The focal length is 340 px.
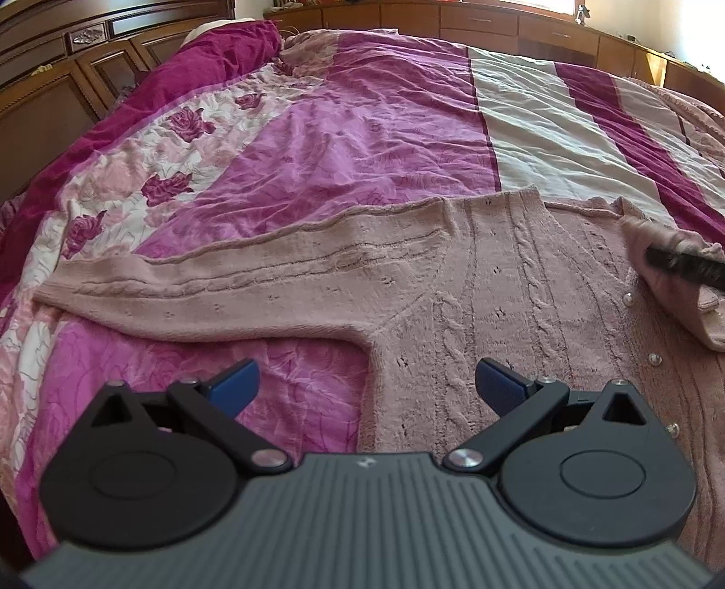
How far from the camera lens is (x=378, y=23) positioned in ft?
5.56

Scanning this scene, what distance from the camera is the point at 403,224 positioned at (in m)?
0.33

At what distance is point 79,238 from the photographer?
33.5 centimetres

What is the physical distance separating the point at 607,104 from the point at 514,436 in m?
0.99

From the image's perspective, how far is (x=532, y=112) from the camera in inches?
22.52

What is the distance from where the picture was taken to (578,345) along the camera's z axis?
215 millimetres

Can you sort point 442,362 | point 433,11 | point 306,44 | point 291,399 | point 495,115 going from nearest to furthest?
point 291,399, point 442,362, point 495,115, point 306,44, point 433,11

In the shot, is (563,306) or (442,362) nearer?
(442,362)

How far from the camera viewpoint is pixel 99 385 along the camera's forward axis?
0.20 meters

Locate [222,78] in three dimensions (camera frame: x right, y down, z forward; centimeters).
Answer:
(-39.1, -54.0, 72.8)

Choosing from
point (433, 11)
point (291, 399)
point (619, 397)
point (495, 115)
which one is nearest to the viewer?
point (619, 397)

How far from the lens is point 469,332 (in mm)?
234

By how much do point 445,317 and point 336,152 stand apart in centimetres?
29.2

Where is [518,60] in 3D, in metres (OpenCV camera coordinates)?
(0.463, -0.670, 0.799)

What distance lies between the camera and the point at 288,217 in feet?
1.17

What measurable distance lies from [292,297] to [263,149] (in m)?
0.34

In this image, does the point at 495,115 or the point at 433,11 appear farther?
the point at 433,11

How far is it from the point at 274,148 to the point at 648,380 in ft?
1.83

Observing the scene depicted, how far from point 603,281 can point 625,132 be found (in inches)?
21.54

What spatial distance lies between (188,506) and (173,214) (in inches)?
16.94

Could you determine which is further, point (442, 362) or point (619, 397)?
point (442, 362)

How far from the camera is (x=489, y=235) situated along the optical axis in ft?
1.04

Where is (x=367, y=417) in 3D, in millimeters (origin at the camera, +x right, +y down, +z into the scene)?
(0, 81, 186)
